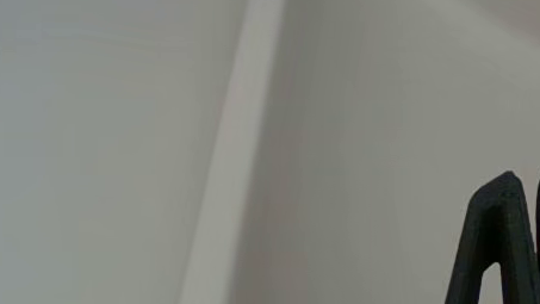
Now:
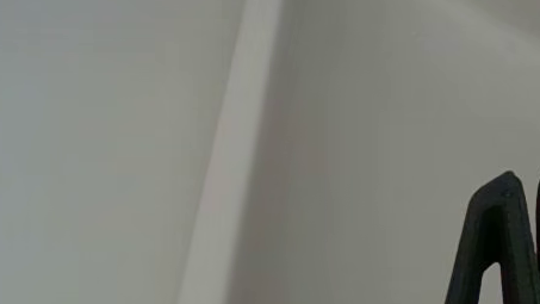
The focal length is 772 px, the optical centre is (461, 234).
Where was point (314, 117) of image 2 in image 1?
[315, 118]
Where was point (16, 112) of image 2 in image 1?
[18, 113]
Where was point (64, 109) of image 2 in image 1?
[66, 110]
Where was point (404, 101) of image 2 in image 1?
[405, 103]
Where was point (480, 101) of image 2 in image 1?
[481, 104]
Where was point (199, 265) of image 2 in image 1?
[201, 264]
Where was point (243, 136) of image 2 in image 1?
[245, 136]
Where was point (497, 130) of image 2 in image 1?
[498, 132]
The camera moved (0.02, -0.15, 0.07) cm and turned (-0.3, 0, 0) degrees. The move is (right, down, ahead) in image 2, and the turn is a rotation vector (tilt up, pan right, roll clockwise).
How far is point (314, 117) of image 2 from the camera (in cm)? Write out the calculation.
Match in image 1: (315, 118)
Lens distortion: small
Corrected for the turn = (315, 118) rotated by (0.3, 0, 0) degrees = (315, 114)
Disparity in y = 114 - 117 = -3 px, too small to triangulate
Depth by eye: about 32.2 cm
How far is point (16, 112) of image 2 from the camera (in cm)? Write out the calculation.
Match in image 1: (18, 113)
Lens distortion: too large to triangulate
Depth by eye: about 34.5 cm
